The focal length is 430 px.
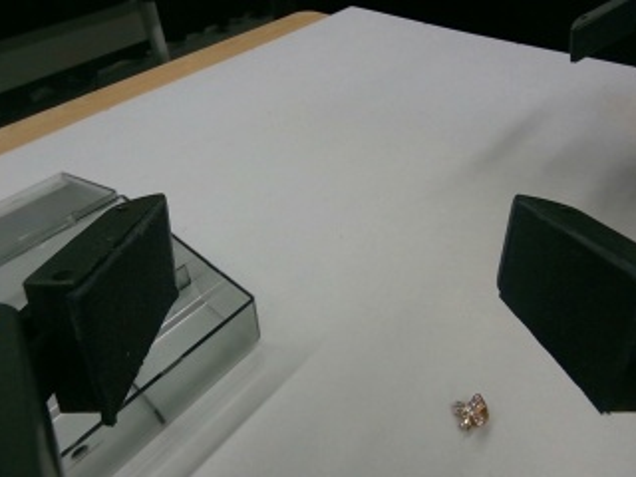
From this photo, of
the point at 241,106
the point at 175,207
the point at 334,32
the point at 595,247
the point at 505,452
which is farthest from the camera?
the point at 334,32

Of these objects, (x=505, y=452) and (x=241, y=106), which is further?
(x=241, y=106)

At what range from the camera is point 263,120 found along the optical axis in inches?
16.28

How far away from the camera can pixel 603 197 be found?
1.038ft

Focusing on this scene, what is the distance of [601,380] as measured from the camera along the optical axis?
0.078 meters

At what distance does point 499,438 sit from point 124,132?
15.18 inches

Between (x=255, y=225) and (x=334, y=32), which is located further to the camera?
(x=334, y=32)

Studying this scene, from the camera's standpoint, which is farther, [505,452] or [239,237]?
[239,237]

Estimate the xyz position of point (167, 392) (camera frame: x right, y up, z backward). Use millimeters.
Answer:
(-65, -67, -183)

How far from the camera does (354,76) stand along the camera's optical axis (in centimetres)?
48.1

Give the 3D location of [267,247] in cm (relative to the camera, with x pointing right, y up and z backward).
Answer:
(-3.4, -0.6, -28.7)

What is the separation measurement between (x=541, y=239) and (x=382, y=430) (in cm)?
14.1

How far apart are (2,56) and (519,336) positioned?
1740 mm

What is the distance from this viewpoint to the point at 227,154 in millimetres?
372

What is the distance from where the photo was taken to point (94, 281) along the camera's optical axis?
0.226ft

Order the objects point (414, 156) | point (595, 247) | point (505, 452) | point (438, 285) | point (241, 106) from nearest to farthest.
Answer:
point (595, 247), point (505, 452), point (438, 285), point (414, 156), point (241, 106)

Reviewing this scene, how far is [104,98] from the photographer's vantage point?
1.626ft

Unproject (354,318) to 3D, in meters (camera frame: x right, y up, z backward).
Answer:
(0.020, -0.045, -0.244)

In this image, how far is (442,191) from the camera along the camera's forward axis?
1.070ft

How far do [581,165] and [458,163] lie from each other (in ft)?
0.314

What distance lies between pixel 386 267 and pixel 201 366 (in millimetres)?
130

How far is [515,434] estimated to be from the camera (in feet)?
0.643

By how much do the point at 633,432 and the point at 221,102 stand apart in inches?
16.36
